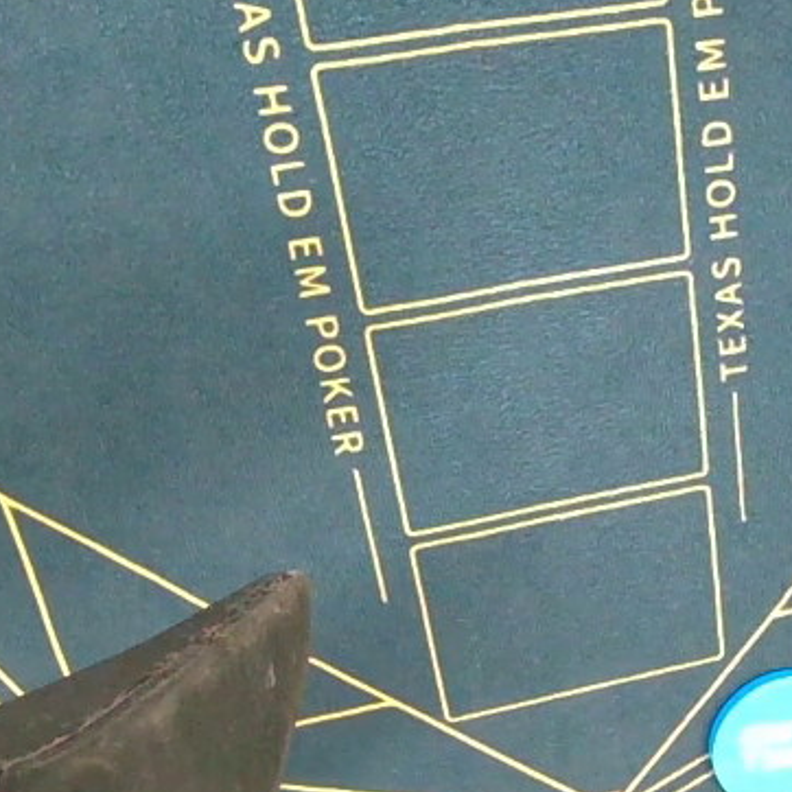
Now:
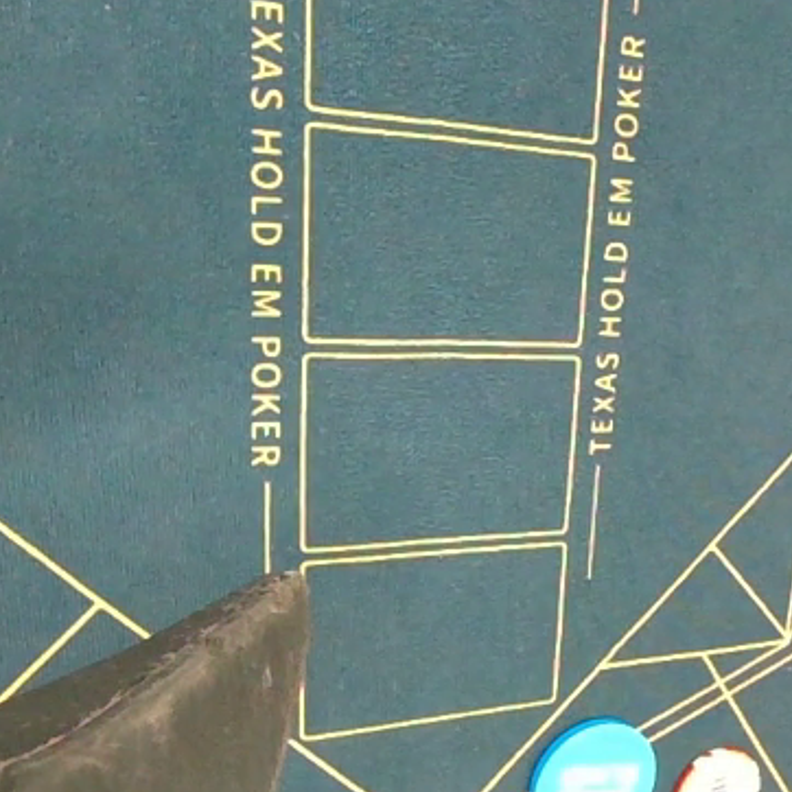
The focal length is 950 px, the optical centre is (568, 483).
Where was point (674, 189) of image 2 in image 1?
[783, 35]
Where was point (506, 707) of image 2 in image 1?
[667, 669]
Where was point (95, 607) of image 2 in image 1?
hidden
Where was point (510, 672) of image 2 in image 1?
[666, 632]
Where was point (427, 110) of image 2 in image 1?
[448, 14]
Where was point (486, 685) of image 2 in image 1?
[640, 649]
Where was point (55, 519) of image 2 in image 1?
[155, 538]
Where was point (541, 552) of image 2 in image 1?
[680, 499]
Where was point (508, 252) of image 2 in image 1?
[579, 163]
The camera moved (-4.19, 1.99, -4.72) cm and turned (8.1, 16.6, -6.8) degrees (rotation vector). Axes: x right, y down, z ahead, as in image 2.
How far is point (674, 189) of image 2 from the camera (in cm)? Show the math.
Match in image 1: (783, 35)
Lens distortion: small
Without the rotation = (783, 35) rotated by (-8.1, -16.6, 6.8) degrees = (540, 210)
Parallax in x = 540 - 674 = -134 px
Pixels from centre = 540 - 568 = -28 px
Depth = (focal length * move right - pixels from centre * move ahead) / parallax = (950 * (-4.19) - (-28) * (-4.72)) / (-134) = (-3980.5 - 132.16) / (-134) = -4112.66 / (-134) = 30.7 cm
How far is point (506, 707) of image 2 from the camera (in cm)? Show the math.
Match in image 1: (667, 669)
Lens distortion: small
Without the rotation = (667, 669) rotated by (-8.1, -16.6, 6.8) degrees = (355, 812)
Parallax in x = 355 - 506 = -151 px
Pixels from centre = 355 - 568 = -213 px
Depth = (focal length * move right - pixels from centre * move ahead) / parallax = (950 * (-4.19) - (-213) * (-4.72)) / (-151) = (-3980.5 - 1005.36) / (-151) = -4985.86 / (-151) = 33.0 cm
